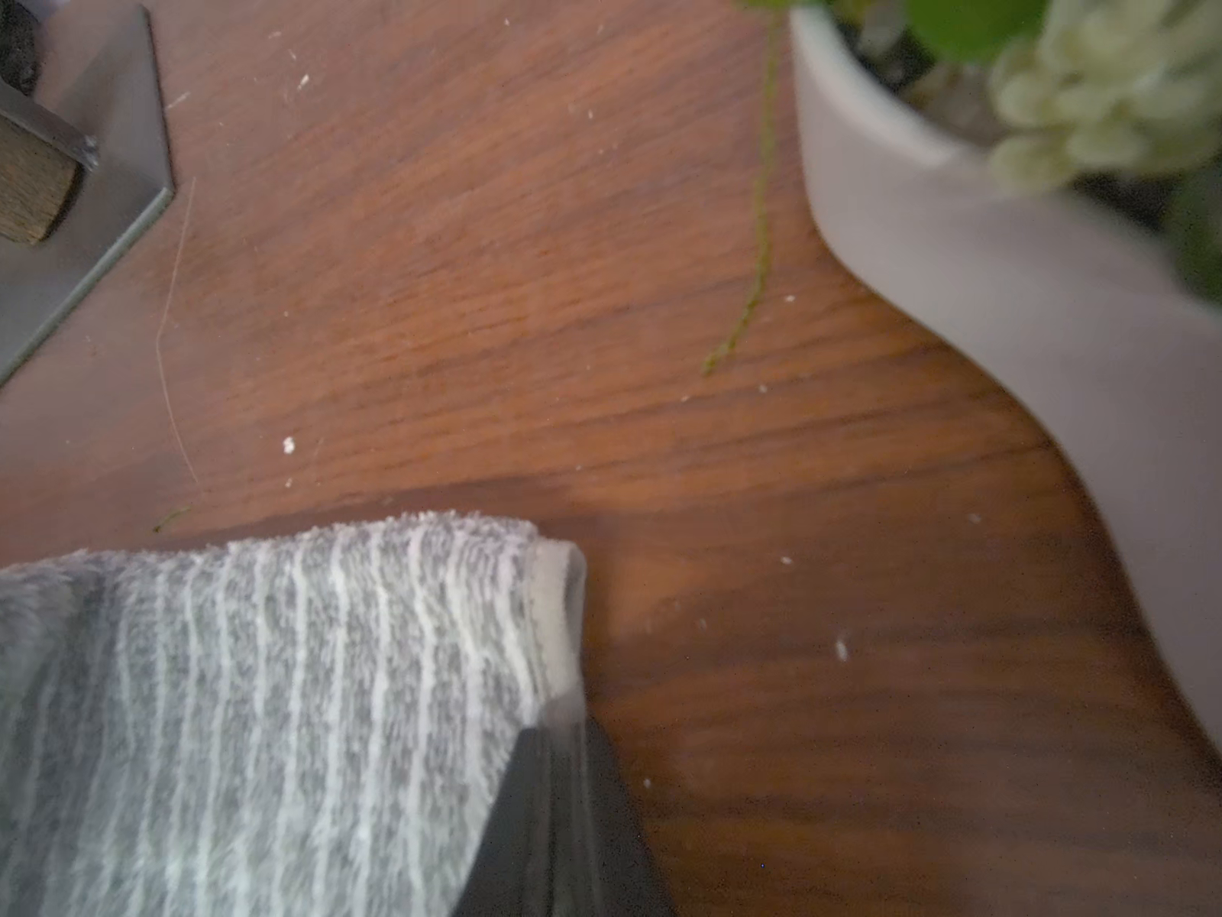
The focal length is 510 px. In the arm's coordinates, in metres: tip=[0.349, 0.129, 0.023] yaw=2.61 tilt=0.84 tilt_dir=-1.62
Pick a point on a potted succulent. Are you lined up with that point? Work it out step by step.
Potted succulent: pixel (1029, 141)
Going straight down, the gripper lands at: (560, 743)
Offset right in the image ≈ 0.070 m
Offset up in the image ≈ 0.064 m
Image right, in the arm's axes = (cos(yaw), sin(yaw)) = (cos(2.61), sin(2.61)) = (-0.862, 0.507)
Image up, in the arm's axes = (-sin(yaw), cos(yaw)) = (-0.507, -0.862)
Move = offset right × image right + offset up × image up = 0.070 × (-0.862, 0.507) + 0.064 × (-0.507, -0.862) = (-0.093, -0.020) m
New position = tip + move = (0.349, 0.129) + (-0.093, -0.020) = (0.256, 0.109) m
Length of the move = √((-0.093)² + (-0.020)²) = 0.095 m
Lined up (within 0.02 m)? 0.095 ≥ 0.02, so no
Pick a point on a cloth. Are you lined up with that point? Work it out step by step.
Cloth: pixel (224, 730)
Going straight down, the gripper lands at: (560, 743)
Offset right in the image ≈ -0.073 m
Offset up in the image ≈ -0.001 m
Image right, in the arm's axes = (cos(yaw), sin(yaw)) = (cos(2.61), sin(2.61)) = (-0.862, 0.507)
Image up, in the arm's axes = (-sin(yaw), cos(yaw)) = (-0.507, -0.862)
Move = offset right × image right + offset up × image up = -0.073 × (-0.862, 0.507) + (-0.001) × (-0.507, -0.862) = (0.063, -0.036) m
New position = tip + move = (0.349, 0.129) + (0.063, -0.036) = (0.412, 0.093) m
Length of the move = √(0.063² + (-0.036)²) = 0.073 m
Lined up (within 0.02 m)? 0.073 ≥ 0.02, so no
